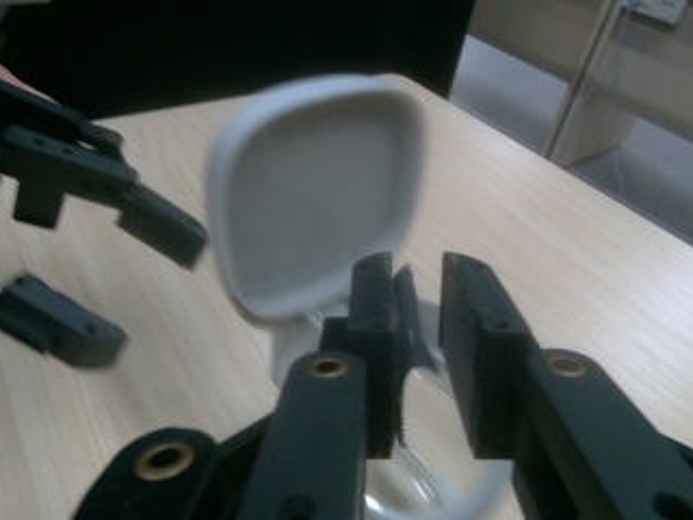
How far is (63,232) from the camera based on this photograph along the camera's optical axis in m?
0.34

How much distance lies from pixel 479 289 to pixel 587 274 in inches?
12.66

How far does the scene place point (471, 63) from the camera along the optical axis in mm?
2378

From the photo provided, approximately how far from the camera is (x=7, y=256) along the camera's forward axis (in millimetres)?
317

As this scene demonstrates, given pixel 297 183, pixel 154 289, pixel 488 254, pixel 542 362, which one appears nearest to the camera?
pixel 542 362

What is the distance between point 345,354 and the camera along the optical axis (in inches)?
2.86

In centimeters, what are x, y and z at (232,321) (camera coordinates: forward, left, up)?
(29.2, 6.9, -3.8)

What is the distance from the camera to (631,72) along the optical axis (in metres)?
1.43

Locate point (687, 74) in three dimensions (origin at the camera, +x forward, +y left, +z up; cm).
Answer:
(131.3, -100.0, 54.4)

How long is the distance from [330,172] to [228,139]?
0.106 feet

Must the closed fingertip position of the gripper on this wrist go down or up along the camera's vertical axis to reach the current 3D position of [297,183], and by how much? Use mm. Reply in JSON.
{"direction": "up", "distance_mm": 28}

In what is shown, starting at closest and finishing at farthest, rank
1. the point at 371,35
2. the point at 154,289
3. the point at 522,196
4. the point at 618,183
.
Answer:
the point at 154,289 < the point at 522,196 < the point at 371,35 < the point at 618,183

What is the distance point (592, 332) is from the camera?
0.31 m

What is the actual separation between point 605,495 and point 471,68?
8.572 feet

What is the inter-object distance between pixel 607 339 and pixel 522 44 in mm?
1659

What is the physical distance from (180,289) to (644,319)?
32.3 cm

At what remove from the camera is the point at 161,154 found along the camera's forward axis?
42.2cm

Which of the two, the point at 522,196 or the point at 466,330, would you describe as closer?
the point at 466,330

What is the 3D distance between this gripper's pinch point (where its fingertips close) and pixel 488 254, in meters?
0.27

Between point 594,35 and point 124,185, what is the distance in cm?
166.9

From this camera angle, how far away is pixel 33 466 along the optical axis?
0.22 metres

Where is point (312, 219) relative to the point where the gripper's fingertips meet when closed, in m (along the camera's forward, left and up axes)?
(0.034, 0.026, 0.019)

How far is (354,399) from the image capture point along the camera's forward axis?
0.204ft

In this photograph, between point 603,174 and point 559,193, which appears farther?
point 603,174

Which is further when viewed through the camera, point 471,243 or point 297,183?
point 471,243

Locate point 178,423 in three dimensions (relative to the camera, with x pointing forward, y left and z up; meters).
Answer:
(0.241, 0.084, -0.082)

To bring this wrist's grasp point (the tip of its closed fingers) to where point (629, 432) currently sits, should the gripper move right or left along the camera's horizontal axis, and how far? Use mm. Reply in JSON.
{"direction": "right", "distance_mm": 17}
